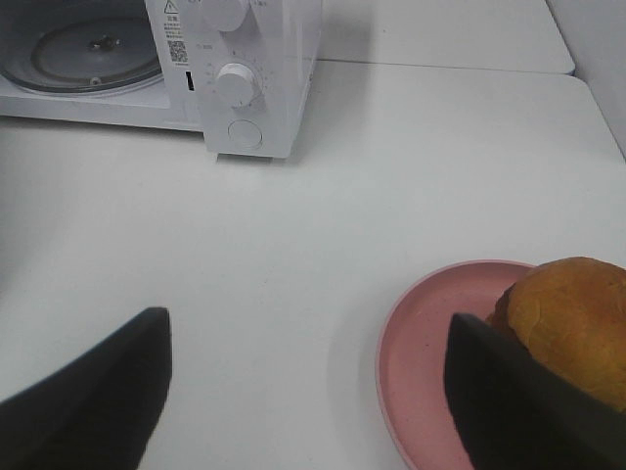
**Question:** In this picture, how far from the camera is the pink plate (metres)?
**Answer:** 0.400 meters.

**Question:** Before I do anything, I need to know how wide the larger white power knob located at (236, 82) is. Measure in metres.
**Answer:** 0.038 meters.

